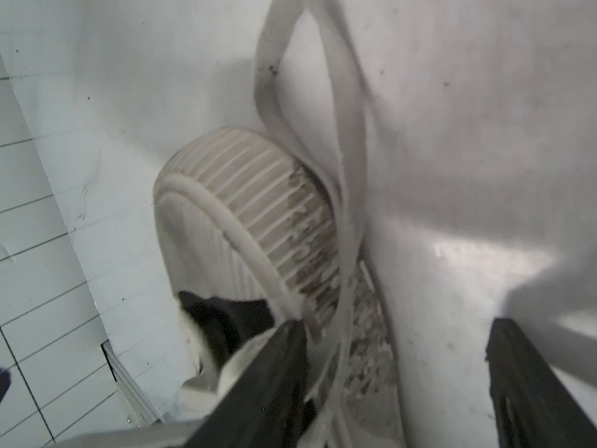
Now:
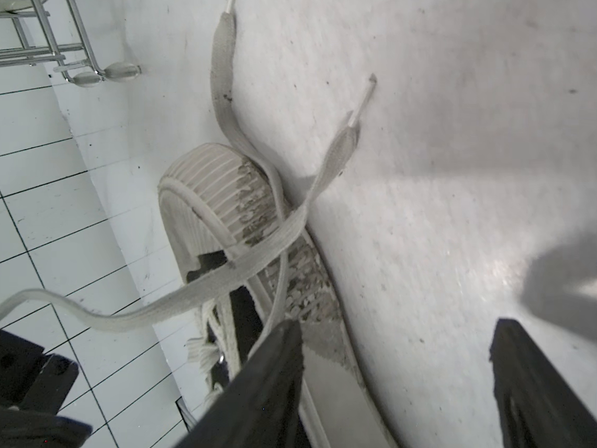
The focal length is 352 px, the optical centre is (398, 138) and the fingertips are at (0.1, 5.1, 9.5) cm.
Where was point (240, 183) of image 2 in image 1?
[293, 201]
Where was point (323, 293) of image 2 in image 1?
[382, 353]
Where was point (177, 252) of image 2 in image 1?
[173, 264]
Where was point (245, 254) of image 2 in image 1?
[302, 312]
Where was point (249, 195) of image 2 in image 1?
[305, 220]
